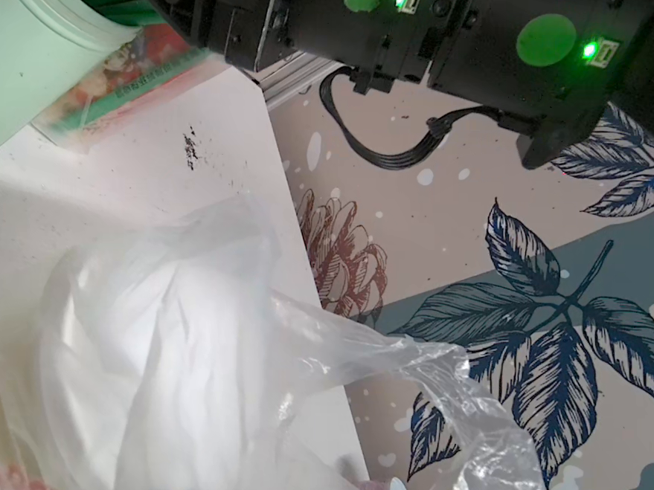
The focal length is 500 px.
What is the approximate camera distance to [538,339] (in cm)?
74.1

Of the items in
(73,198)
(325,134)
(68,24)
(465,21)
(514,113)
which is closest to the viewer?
(465,21)

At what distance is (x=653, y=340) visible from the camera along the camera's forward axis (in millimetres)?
696

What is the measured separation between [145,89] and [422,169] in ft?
1.827

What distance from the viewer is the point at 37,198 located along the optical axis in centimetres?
34.4

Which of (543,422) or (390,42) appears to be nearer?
(390,42)

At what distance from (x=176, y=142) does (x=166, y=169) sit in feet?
0.183

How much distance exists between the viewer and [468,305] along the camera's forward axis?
781 millimetres

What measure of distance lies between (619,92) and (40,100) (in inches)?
10.79

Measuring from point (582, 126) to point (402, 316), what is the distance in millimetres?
629

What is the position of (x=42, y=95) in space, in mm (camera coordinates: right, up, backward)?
(-169, 86, -267)

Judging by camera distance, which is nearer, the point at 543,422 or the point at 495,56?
the point at 495,56

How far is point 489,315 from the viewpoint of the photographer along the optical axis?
76.8 cm

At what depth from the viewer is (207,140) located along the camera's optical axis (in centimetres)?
64.8

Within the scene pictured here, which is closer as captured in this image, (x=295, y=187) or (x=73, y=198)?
(x=73, y=198)

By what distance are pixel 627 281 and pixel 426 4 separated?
61.3 centimetres

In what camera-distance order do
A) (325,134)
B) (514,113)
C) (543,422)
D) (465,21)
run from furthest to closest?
1. (325,134)
2. (543,422)
3. (514,113)
4. (465,21)

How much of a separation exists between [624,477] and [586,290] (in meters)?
0.196

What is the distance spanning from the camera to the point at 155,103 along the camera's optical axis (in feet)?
1.234

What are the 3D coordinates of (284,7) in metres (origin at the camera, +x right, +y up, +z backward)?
(-0.016, 0.082, -0.188)

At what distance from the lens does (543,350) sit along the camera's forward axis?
738 millimetres

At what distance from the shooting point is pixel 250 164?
75.6 cm

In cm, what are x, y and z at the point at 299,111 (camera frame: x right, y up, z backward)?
(-5.6, 23.2, -95.2)
